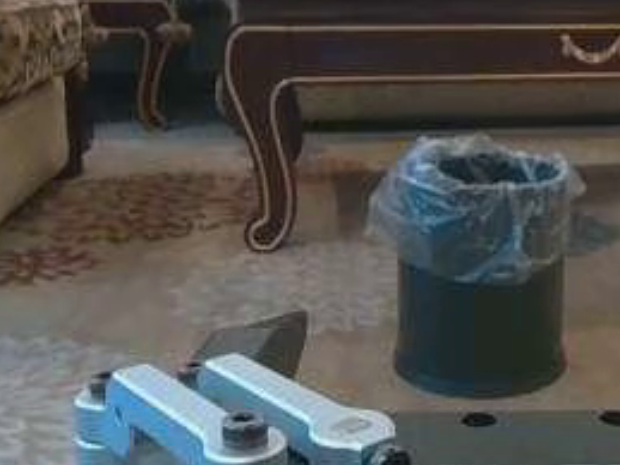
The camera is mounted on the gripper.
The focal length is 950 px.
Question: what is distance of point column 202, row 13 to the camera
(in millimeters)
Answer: Around 2917 mm.

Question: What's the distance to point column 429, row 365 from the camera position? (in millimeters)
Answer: It's about 1222 mm away.

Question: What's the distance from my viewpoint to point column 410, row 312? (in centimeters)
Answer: Approximately 122.6 cm.

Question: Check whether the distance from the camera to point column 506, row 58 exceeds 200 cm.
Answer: No

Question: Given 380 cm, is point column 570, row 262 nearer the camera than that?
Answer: Yes

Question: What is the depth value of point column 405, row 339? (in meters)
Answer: It's about 1.244 m away.

